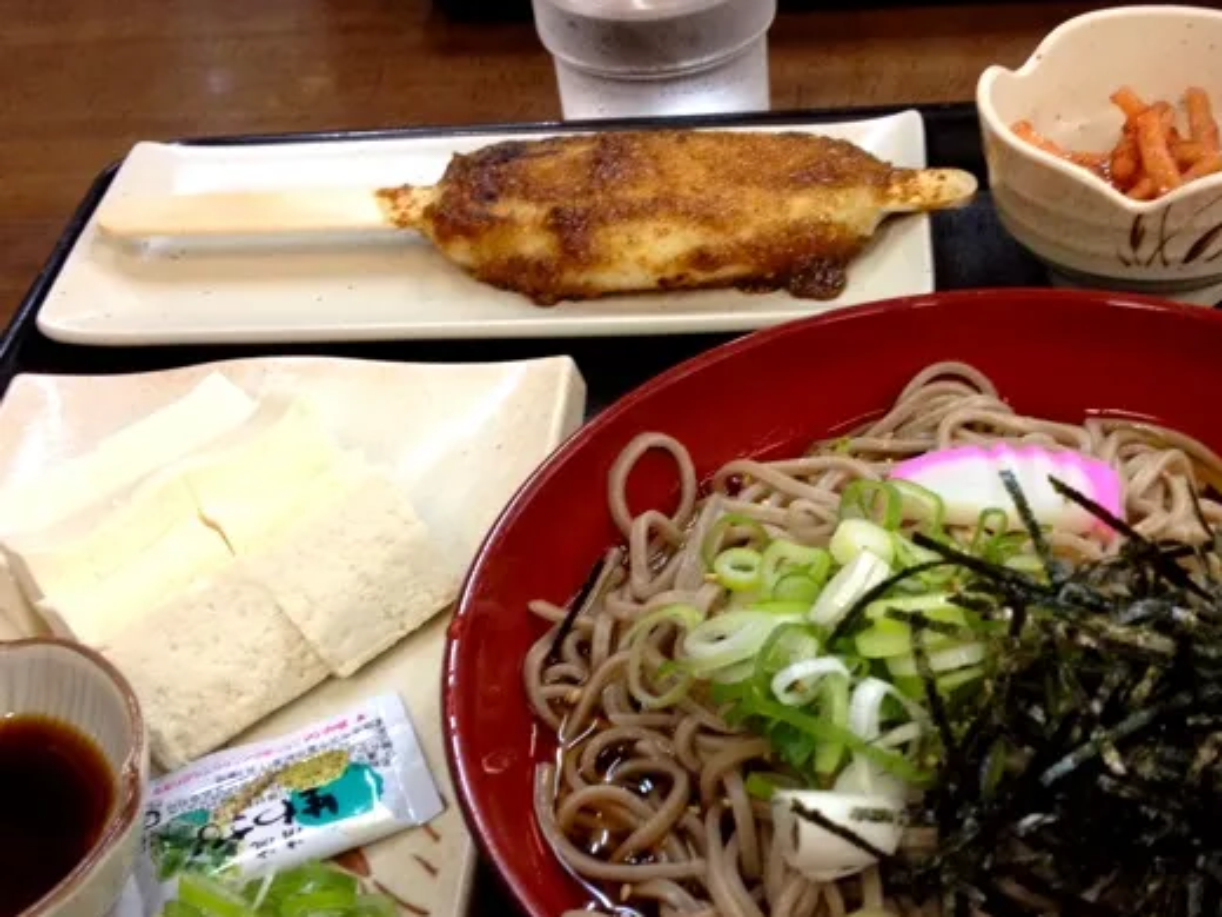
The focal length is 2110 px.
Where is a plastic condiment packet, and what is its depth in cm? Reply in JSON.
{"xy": [278, 807], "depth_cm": 40.6}
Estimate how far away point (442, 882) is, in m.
0.39
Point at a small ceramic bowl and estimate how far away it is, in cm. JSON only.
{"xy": [1194, 212], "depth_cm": 45.1}
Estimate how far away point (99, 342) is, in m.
0.52
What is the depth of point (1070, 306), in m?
0.43
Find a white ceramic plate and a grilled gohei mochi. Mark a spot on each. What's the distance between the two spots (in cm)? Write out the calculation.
White ceramic plate: pixel (400, 262), depth: about 52.8 cm
Grilled gohei mochi: pixel (666, 210), depth: about 50.2 cm
Difference in the image plane: about 6.7 cm
Depth difference = 52.8 - 50.2 = 2.6 cm
Total distance = sqrt(difference in the image plane^2 + depth difference^2) = sqrt(6.7^2 + 2.6^2) = 7.2 cm
